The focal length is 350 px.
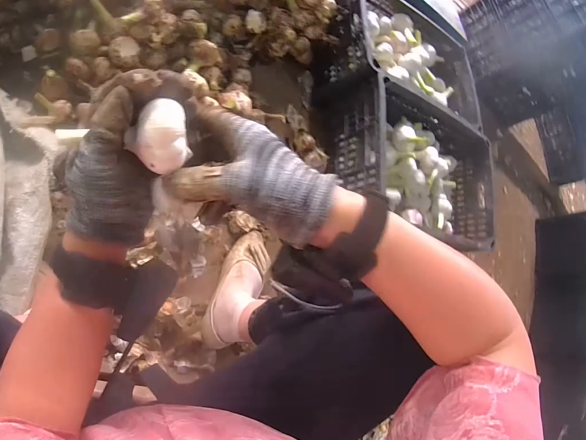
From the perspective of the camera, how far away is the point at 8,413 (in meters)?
0.172

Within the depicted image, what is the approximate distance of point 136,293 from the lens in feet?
0.813

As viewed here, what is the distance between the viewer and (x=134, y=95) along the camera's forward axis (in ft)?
0.669

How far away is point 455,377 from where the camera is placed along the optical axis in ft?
0.826

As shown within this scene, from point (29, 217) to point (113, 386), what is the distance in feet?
0.890

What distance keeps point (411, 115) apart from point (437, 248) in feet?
1.943

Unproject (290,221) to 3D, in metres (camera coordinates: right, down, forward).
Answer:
(-0.002, 0.001, 0.240)

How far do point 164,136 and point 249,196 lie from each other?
6.8 cm

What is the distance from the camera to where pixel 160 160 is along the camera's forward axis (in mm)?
223

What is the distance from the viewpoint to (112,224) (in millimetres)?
221

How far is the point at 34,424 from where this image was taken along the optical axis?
18.0 centimetres

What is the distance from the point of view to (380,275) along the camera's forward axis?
250 millimetres

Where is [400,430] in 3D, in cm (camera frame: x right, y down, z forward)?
(13.1, 21.6, 31.5)

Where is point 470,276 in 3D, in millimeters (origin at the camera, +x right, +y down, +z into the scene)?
(143, 41, 249)

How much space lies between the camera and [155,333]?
54.7 cm
